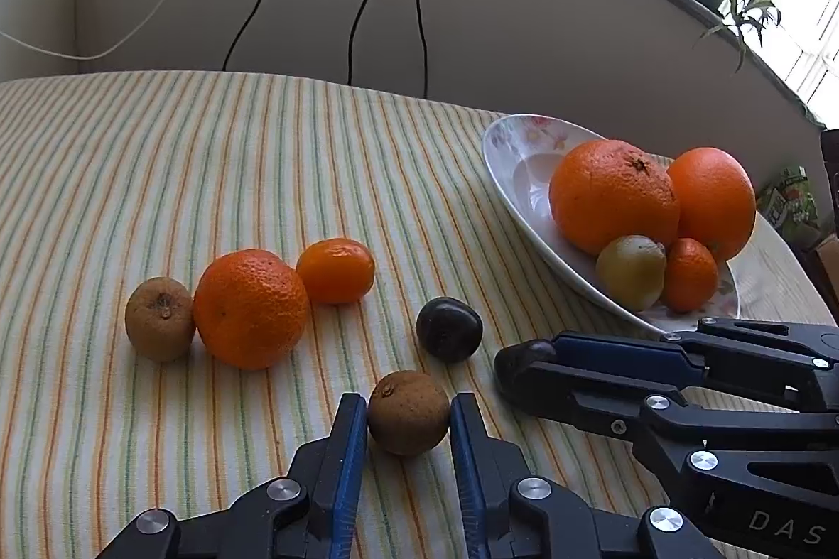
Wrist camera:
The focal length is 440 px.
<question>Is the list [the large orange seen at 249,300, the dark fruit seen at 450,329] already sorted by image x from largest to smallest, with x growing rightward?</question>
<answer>No</answer>
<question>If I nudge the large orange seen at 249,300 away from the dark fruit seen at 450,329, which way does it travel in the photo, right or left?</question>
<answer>Left</answer>
